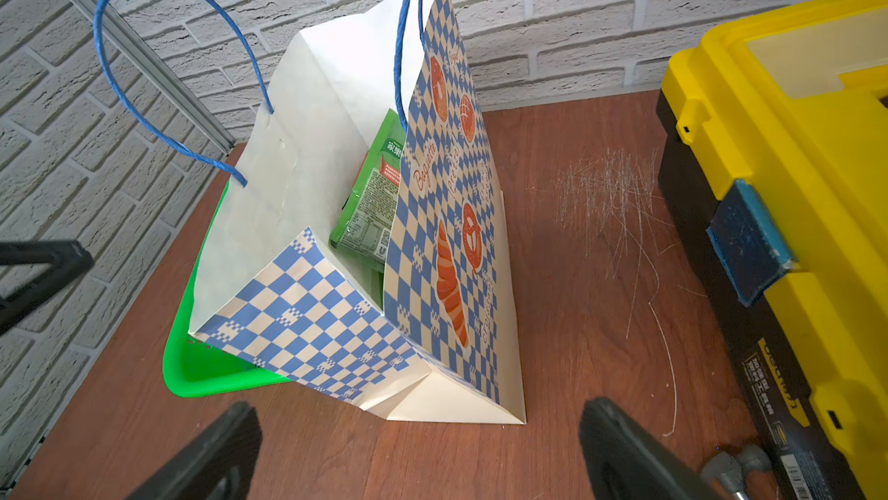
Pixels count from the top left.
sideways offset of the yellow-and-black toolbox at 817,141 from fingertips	23.3 cm right
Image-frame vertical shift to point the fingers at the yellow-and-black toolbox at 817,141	up
